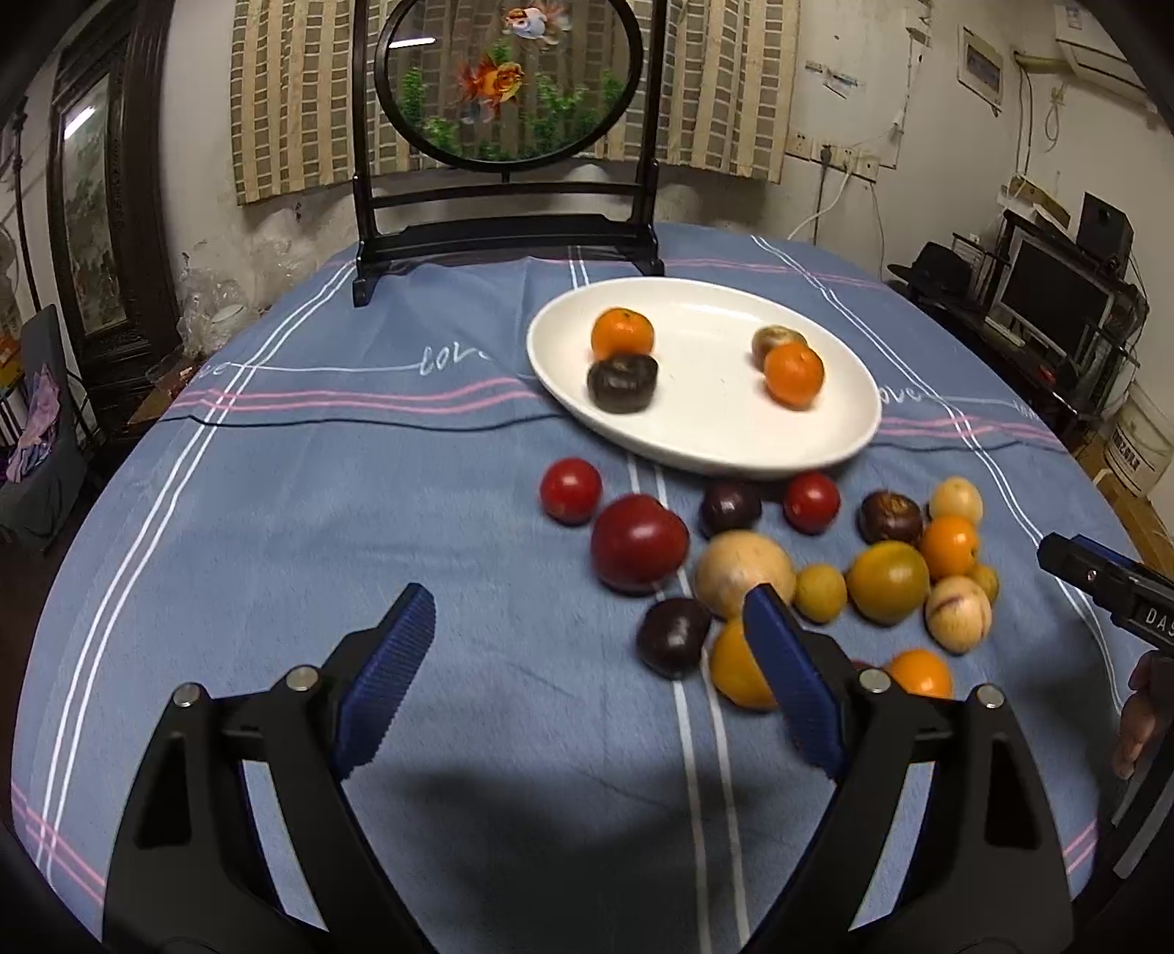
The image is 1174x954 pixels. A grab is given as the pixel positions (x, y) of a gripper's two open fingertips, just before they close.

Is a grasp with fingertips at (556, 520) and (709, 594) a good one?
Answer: No

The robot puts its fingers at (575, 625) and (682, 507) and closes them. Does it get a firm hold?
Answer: Yes

